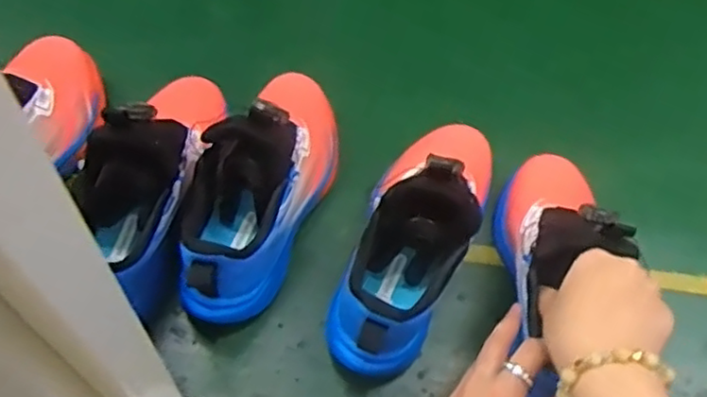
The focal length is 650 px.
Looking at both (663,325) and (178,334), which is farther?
(178,334)

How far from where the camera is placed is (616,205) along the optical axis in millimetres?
624

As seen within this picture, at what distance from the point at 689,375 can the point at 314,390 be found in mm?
303

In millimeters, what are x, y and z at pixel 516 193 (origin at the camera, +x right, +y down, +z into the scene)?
(140, -4, 562)

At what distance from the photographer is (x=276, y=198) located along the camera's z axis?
477 millimetres

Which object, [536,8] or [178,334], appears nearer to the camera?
[178,334]

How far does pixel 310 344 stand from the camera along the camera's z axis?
0.522m

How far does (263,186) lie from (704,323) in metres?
0.385

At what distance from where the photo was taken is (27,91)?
517mm

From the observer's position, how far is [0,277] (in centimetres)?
15.8

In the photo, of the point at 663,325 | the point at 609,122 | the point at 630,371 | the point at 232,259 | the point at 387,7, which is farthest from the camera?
the point at 387,7

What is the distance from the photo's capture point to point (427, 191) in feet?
1.457

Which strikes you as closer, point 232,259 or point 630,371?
point 630,371

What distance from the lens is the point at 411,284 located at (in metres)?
0.512

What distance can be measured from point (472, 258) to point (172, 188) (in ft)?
0.866

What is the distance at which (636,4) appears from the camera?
0.966 metres

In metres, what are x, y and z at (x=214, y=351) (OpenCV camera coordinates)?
(-0.109, 0.119, 0.510)

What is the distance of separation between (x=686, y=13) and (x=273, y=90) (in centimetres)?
69.0

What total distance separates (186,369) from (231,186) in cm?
14.4

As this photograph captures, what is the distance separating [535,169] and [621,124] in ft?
0.775

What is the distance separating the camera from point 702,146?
27.62 inches

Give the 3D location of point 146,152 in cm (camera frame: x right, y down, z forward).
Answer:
(-14.0, -3.1, 44.3)

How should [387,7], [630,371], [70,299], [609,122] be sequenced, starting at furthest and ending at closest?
[387,7] > [609,122] > [630,371] > [70,299]
